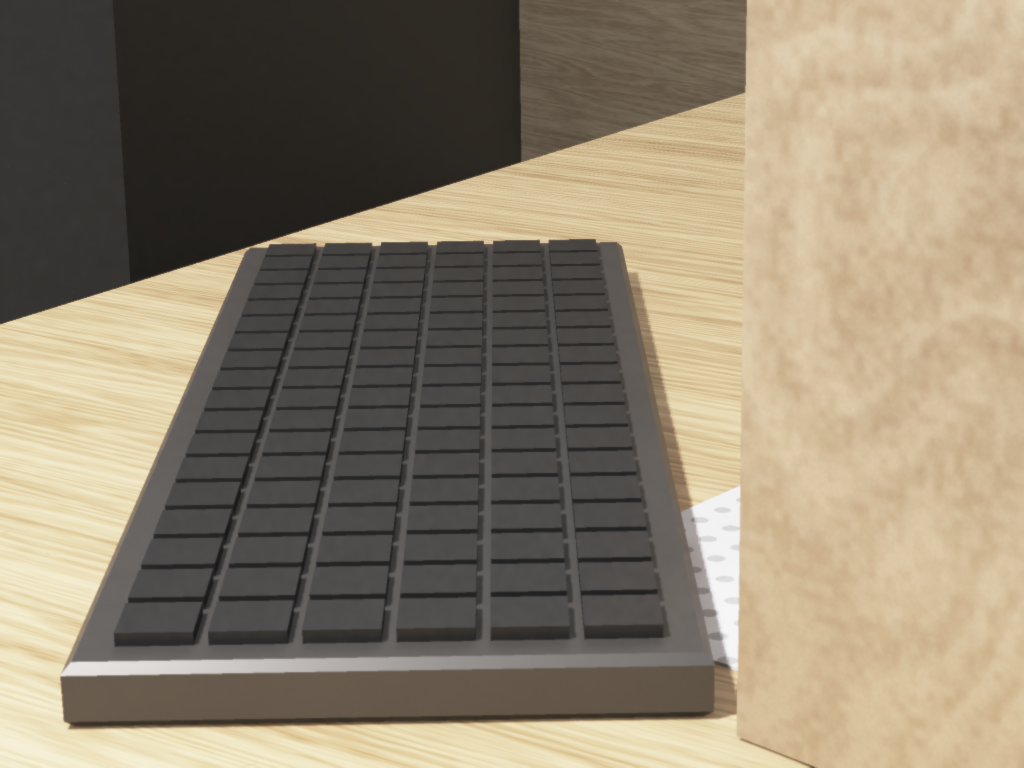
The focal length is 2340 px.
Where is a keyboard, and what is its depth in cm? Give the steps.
Location: (405, 505)
Edge pixels: (143, 485), (672, 477)
Span in pixels = √((672 - 143)² + (485 - 477)²) = 529 px
Actual span ≈ 12.8 cm
Depth = focal length · actual span / span in pixels = 2340 · 12.8 / 529 = 56.6 cm
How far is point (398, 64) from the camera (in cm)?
441.8
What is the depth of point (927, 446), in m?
0.41
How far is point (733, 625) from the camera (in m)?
0.51
